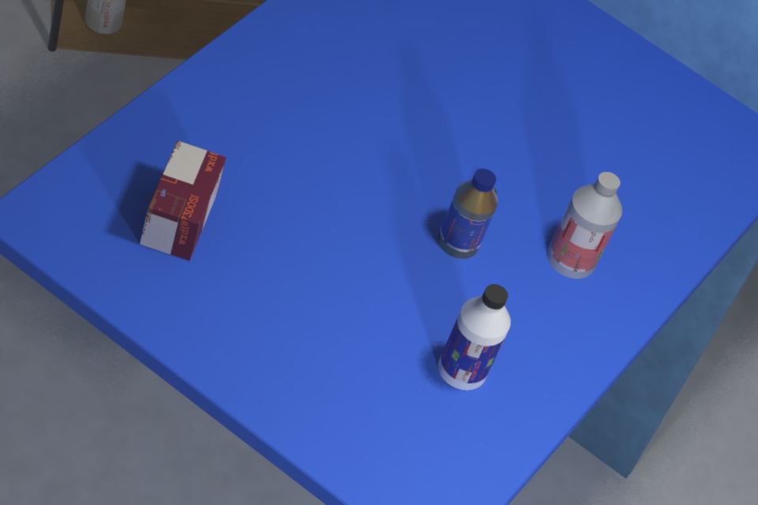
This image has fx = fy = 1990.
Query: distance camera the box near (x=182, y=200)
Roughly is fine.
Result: 2.5 meters
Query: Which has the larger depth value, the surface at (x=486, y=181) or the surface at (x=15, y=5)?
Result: the surface at (x=15, y=5)
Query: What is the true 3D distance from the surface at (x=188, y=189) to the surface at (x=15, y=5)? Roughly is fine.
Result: 1.7 meters
